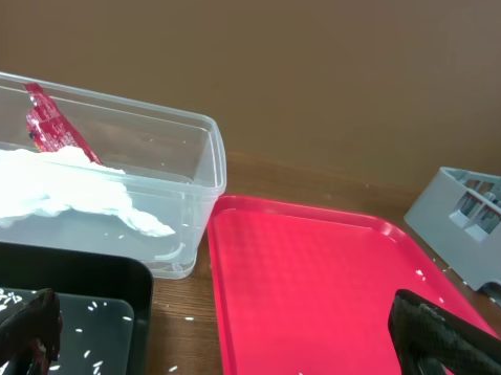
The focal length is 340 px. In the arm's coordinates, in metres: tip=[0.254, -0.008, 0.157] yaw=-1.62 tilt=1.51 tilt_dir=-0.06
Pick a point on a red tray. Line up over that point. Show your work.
Red tray: pixel (312, 264)
Going straight down, the gripper lands: below the picture
Error right in the picture ≈ 0.145 m
Error up in the picture ≈ 0.234 m
Picture right, in the arm's axes = (cos(yaw), sin(yaw)) = (cos(-1.62), sin(-1.62)) = (-0.049, -0.999)
Picture up, in the arm's axes = (-sin(yaw), cos(yaw)) = (0.999, -0.049)
Move = error right × picture right + error up × picture up = 0.145 × (-0.049, -0.999) + 0.234 × (0.999, -0.049) = (0.227, -0.156) m
Goal = tip + move = (0.254, -0.008) + (0.227, -0.156) = (0.481, -0.164) m
Length of the move = √(0.227² + (-0.156)²) = 0.275 m
Already lined up (within 0.02 m)? 0.275 ≥ 0.02, so no
